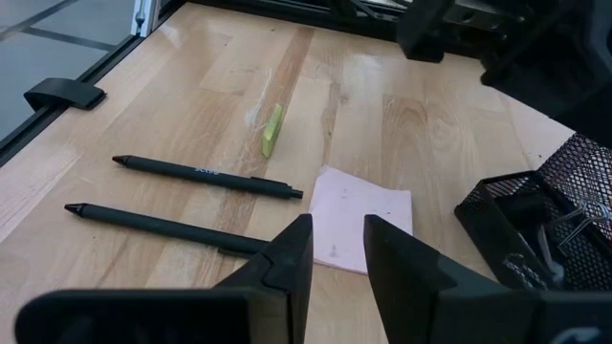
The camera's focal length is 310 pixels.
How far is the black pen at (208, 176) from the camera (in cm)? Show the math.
Actual size ≈ 14.5 cm
Edges: (113, 159), (302, 193)
Size in the image = √((302 − 113)² + (193 − 159)²) = 192 px
Distance = focal length × actual size ÷ size in the image = 310 × 14.5 ÷ 192 = 23.4 cm
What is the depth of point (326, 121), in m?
0.295
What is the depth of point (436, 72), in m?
0.380
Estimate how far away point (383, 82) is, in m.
0.351
